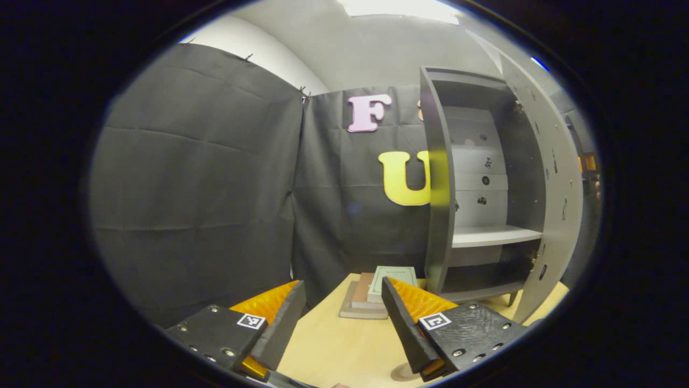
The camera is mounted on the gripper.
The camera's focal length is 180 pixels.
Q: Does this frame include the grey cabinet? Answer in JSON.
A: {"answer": true}
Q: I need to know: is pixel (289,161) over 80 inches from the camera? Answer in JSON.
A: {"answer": false}
